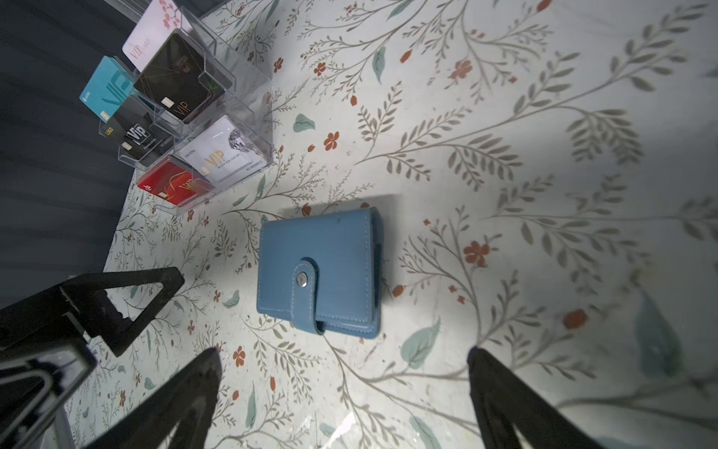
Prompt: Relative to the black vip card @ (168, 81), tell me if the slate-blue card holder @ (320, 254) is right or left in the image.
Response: Right

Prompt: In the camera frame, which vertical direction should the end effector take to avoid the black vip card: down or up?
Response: Down

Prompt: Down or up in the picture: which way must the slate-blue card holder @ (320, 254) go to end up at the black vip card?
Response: Up

